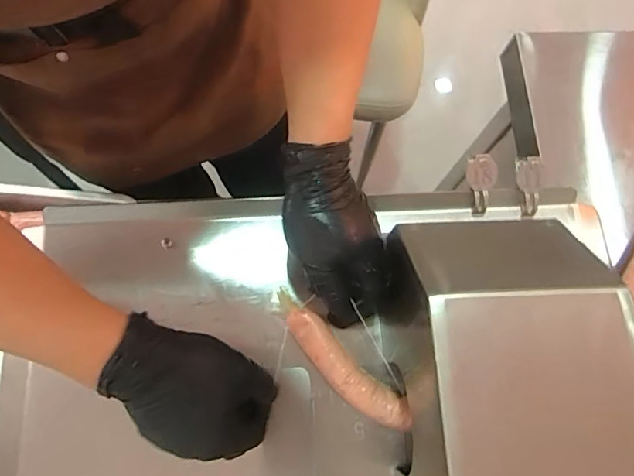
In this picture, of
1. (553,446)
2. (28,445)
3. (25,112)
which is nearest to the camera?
(553,446)

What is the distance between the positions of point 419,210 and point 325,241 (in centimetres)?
13.0

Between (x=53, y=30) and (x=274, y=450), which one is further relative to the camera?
(x=274, y=450)

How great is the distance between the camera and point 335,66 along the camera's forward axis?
13.45 inches

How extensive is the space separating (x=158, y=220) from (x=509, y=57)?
1.402 feet

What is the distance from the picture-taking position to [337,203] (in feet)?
1.19

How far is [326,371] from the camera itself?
0.40 metres

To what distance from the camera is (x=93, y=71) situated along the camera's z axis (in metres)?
0.43

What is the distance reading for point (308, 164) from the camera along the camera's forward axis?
1.167ft

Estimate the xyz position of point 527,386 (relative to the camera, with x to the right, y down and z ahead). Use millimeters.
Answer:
(114, 81, 276)

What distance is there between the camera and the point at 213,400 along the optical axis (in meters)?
0.33

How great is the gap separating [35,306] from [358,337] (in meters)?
0.25

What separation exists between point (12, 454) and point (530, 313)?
40.0 cm

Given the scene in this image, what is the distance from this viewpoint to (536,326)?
287 mm

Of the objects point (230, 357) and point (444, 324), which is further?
point (230, 357)

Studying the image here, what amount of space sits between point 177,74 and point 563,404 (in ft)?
1.48

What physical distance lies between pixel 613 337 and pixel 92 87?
0.46m

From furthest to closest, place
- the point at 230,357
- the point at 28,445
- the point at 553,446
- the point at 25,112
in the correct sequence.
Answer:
the point at 25,112 → the point at 28,445 → the point at 230,357 → the point at 553,446

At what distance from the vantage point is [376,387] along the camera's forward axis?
0.40 m

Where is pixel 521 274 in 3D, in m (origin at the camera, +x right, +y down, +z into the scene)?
(0.125, 0.022, 0.308)

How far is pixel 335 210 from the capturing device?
36.3 centimetres

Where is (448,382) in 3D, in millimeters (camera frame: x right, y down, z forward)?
(71, 78, 274)

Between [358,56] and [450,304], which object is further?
[358,56]
